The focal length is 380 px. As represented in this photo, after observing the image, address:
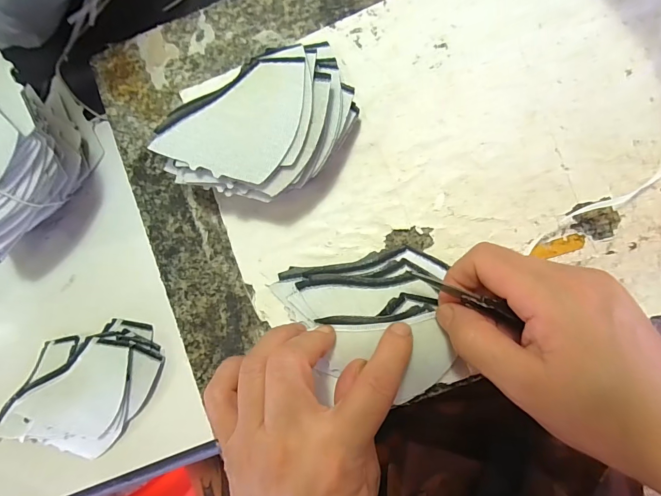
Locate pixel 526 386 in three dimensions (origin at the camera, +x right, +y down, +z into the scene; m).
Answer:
(0.087, 0.062, 0.167)

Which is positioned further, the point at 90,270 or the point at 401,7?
the point at 90,270

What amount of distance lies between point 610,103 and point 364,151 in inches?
6.20

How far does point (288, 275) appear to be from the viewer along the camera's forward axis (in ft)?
0.810

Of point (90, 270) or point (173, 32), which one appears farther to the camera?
point (90, 270)

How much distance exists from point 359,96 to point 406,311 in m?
0.144

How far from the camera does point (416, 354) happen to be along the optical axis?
0.229m

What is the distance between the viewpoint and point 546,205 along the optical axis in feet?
0.782

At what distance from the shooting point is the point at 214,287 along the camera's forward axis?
0.843 feet

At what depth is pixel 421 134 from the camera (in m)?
0.246

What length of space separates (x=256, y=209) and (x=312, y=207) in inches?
1.51

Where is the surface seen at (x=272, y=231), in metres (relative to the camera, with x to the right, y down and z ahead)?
(-0.039, -0.011, 0.255)

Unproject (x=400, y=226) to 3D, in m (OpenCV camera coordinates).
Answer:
(0.046, -0.014, 0.246)

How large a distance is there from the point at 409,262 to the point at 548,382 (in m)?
0.100

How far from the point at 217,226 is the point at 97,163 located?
0.124 m

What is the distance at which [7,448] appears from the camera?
296 millimetres

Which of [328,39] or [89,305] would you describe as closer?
[328,39]

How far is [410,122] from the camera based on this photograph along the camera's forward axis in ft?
0.809

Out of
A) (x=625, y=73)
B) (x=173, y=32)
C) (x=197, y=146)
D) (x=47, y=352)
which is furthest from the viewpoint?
(x=47, y=352)

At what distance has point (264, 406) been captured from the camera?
0.608ft

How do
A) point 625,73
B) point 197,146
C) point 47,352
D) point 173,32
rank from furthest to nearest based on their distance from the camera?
point 47,352 > point 173,32 > point 625,73 > point 197,146

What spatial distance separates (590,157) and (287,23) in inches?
8.56

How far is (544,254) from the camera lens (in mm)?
237
